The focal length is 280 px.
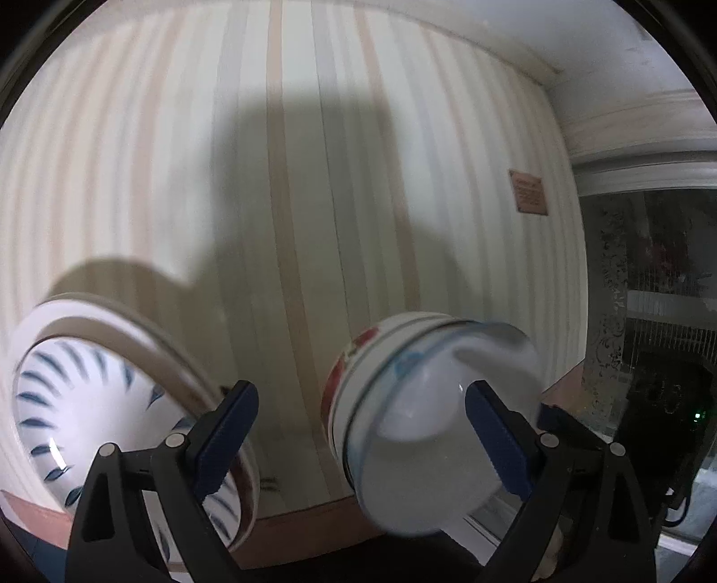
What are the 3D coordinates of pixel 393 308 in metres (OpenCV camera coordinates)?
(0.023, 0.003, 0.194)

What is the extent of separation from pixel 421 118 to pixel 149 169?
0.209 meters

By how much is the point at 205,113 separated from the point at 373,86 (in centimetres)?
12.9

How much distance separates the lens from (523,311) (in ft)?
0.840

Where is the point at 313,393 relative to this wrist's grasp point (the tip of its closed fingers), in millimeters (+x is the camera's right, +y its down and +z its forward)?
(-32, 26, 46)

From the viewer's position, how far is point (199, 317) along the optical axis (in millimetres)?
144

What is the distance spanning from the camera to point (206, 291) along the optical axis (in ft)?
0.475

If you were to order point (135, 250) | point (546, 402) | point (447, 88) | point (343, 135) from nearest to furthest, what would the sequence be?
point (135, 250), point (343, 135), point (447, 88), point (546, 402)

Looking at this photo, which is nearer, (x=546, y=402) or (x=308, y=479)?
(x=308, y=479)

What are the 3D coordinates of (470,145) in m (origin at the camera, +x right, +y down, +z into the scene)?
(0.102, -0.147, 0.208)

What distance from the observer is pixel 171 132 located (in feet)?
0.389

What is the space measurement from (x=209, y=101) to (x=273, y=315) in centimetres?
15.6

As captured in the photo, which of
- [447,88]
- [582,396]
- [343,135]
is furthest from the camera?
[582,396]

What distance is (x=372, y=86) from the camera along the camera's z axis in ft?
0.546

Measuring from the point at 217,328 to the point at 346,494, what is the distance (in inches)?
6.88

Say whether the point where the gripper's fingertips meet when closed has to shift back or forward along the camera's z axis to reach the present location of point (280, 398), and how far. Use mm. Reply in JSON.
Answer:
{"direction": "forward", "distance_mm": 38}

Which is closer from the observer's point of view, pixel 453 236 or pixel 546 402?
pixel 453 236

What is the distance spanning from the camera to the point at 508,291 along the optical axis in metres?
0.242

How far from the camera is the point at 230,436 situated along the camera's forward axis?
0.080 meters

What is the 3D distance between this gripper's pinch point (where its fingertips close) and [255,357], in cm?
7.2

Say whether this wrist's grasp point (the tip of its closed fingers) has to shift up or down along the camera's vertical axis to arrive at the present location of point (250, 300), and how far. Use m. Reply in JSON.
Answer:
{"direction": "up", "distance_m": 0.037}

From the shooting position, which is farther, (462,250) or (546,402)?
(546,402)

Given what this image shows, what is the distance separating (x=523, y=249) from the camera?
248 mm

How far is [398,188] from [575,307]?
0.332 m

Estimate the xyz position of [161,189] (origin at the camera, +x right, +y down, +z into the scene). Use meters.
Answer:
(-0.122, -0.071, 0.124)

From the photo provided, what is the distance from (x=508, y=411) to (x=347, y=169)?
0.168 meters

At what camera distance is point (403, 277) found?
0.194 metres
